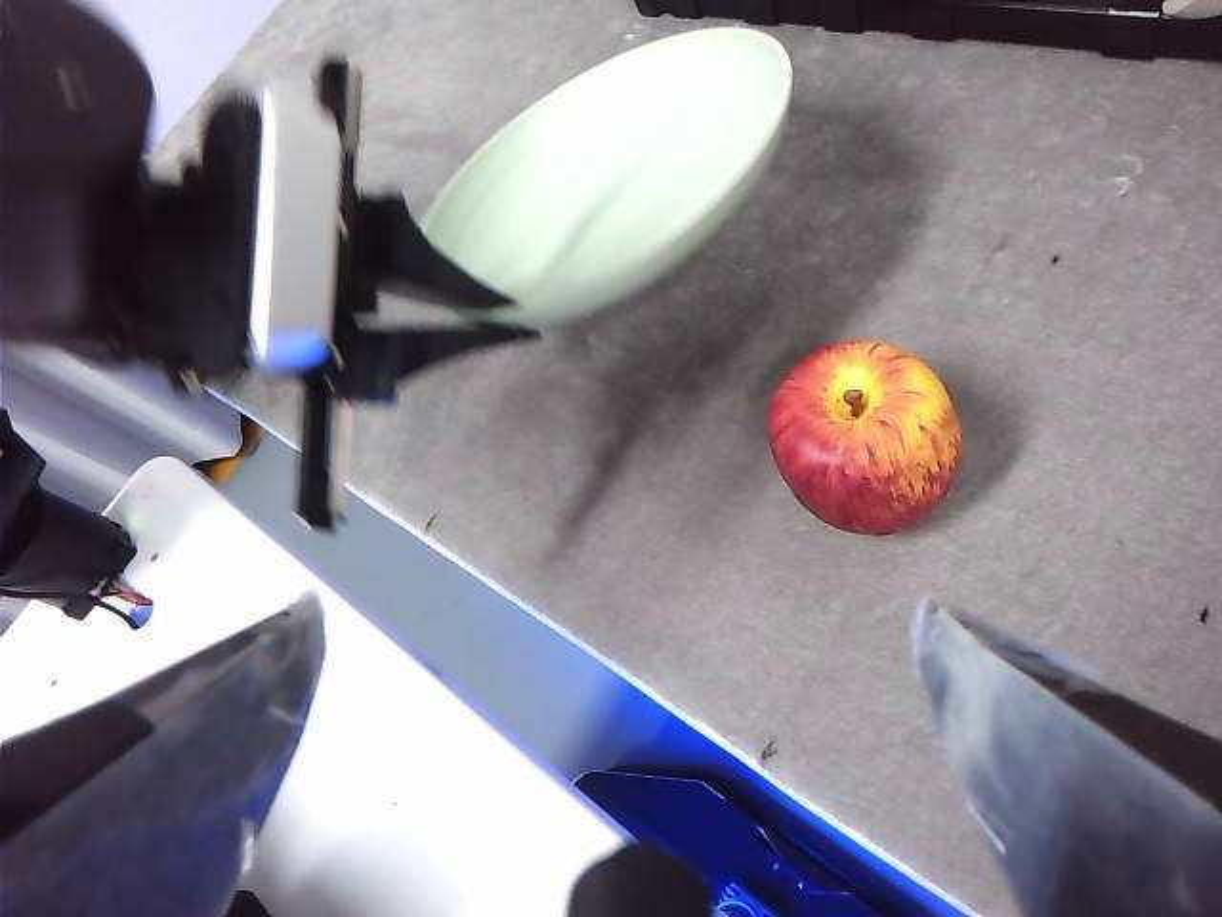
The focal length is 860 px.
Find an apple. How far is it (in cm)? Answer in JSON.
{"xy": [867, 434], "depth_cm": 30.9}
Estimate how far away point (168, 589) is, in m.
0.51
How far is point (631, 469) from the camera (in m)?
0.42
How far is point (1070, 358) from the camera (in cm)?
35.9
